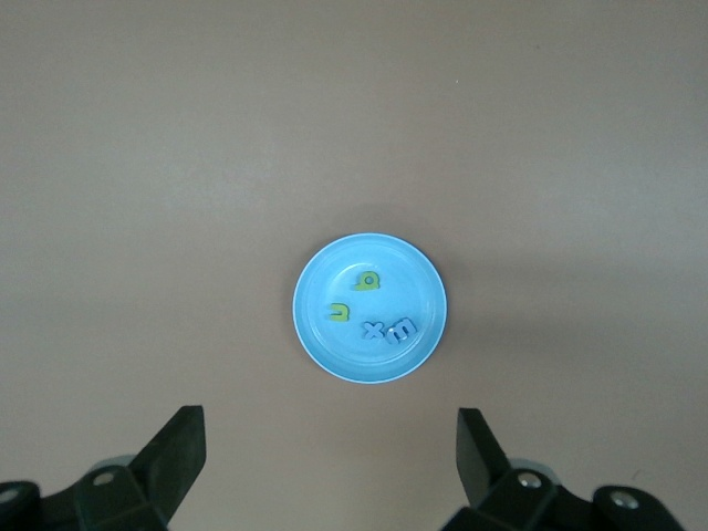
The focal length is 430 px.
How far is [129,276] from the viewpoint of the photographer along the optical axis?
0.585 metres

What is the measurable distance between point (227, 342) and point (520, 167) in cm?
46.0

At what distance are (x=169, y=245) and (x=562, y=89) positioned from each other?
55.8 centimetres

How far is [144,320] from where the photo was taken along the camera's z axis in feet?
1.942

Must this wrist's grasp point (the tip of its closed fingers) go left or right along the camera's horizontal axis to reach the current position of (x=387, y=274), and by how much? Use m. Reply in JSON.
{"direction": "right", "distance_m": 0.051}

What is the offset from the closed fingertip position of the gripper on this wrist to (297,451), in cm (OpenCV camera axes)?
(-7.6, 19.8, 44.7)

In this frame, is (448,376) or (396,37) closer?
(396,37)

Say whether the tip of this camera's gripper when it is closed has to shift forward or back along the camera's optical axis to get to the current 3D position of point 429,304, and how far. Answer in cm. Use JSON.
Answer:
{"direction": "forward", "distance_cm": 41.0}

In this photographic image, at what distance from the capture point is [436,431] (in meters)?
0.605

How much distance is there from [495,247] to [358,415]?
0.299 m

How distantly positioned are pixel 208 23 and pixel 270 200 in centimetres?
23.9

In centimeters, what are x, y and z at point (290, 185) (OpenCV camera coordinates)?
(-8.9, -11.2, 56.7)

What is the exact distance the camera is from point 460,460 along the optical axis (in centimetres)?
14.4

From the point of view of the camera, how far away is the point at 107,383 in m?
0.604

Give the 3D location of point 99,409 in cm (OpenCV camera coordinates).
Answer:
(-37.1, 20.0, 60.9)

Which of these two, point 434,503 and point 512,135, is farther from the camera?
point 434,503

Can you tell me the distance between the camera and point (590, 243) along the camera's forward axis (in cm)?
57.1

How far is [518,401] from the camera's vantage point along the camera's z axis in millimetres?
597

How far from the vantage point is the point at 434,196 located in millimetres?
567

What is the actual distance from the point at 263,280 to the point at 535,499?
514 mm

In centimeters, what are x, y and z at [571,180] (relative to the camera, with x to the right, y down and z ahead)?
(28.2, -11.8, 56.2)

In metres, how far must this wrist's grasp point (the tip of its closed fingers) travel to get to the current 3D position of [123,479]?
0.077

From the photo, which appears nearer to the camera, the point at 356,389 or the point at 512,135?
the point at 512,135

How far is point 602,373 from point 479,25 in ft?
1.619

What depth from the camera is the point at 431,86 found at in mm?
551
